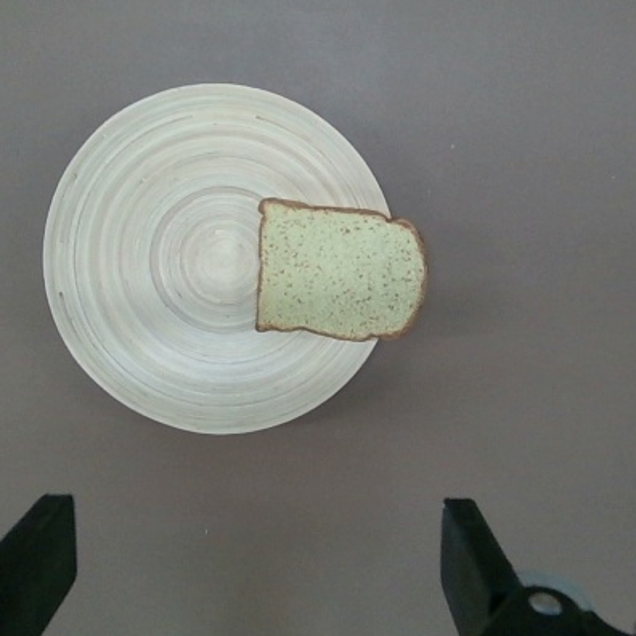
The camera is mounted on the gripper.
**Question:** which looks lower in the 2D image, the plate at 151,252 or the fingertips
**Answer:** The fingertips.

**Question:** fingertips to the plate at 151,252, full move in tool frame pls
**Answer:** Left by 12.2 cm, up by 4.8 cm, forward by 39.3 cm.

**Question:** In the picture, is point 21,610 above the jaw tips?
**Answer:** No.

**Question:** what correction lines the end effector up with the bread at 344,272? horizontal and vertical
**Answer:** Right by 4.6 cm, up by 3.4 cm.

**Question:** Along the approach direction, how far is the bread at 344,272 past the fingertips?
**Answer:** 35.5 cm.

